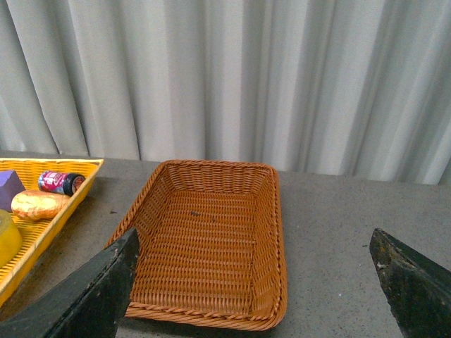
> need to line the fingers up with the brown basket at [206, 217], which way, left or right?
Left
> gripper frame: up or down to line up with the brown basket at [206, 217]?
Down
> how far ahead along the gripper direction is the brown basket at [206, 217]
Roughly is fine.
13 in
